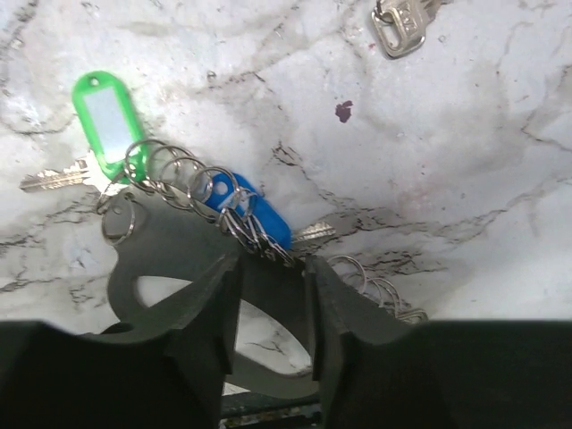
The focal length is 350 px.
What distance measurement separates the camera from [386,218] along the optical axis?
0.173 m

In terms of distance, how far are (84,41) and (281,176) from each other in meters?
0.100

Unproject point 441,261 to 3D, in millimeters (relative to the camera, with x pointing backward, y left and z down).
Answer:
(-181, -79, 22)

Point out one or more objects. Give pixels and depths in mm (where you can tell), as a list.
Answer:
- blue key [256, 212]: 162 mm
- keyring [174, 246]
- green key [105, 121]: 148 mm

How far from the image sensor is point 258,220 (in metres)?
0.162

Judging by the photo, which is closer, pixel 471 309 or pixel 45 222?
pixel 45 222

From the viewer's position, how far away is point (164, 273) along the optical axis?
0.168 metres

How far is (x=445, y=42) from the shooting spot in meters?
0.156

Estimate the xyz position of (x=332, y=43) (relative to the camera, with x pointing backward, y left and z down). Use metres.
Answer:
(-0.152, -0.019, -0.077)

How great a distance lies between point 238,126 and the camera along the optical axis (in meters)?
0.157

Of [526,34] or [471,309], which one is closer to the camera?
[526,34]

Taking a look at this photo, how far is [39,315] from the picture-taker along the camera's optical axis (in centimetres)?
17.0

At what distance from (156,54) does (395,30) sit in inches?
4.09

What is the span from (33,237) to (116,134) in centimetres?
6.4

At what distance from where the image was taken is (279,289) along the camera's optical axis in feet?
0.565

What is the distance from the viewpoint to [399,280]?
0.597ft

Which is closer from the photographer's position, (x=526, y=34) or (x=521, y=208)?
(x=526, y=34)

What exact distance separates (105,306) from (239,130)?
10.8 cm
